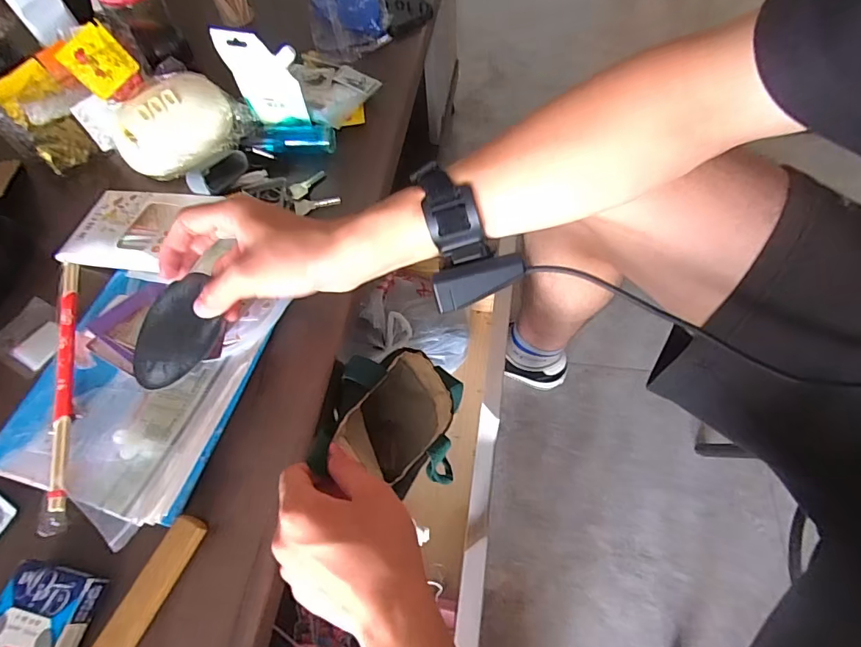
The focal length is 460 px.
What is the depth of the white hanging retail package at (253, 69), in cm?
50.4
